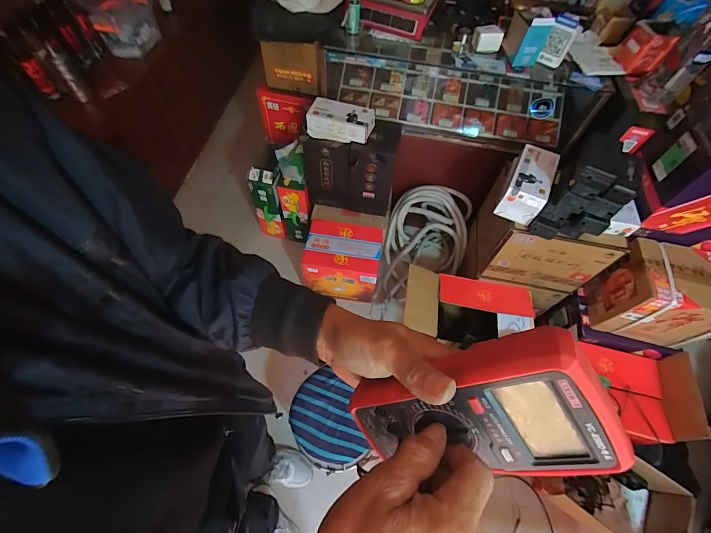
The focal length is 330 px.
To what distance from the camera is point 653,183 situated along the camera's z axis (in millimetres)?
1046

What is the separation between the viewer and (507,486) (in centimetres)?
125.7

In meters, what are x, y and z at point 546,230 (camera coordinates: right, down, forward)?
(0.605, -0.114, 1.054)

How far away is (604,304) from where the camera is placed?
1175 millimetres

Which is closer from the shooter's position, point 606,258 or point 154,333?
point 154,333

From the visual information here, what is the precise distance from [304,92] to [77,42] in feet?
2.843

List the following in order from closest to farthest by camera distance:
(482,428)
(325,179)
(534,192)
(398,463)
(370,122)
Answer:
(398,463) → (482,428) → (534,192) → (370,122) → (325,179)

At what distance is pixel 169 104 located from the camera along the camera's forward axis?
5.283 feet

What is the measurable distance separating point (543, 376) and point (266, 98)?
1.445 meters

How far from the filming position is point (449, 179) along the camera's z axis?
153.1 centimetres

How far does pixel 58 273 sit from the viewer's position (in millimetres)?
193

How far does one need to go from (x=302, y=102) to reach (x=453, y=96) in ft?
1.979

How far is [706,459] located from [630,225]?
92.3 centimetres

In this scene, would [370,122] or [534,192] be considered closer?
[534,192]

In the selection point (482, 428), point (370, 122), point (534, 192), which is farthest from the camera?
point (370, 122)

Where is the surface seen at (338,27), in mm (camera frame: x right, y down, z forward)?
(-62, -854, 1186)

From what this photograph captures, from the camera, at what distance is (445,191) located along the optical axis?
1.568 metres

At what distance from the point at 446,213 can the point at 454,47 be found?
2.199 feet

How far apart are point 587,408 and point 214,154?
229.3 centimetres

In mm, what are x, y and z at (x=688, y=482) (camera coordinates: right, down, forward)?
(1176, 763, 1173)

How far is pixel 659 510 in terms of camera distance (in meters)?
1.144

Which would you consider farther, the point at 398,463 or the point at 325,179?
the point at 325,179

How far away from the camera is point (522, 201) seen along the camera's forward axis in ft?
3.322
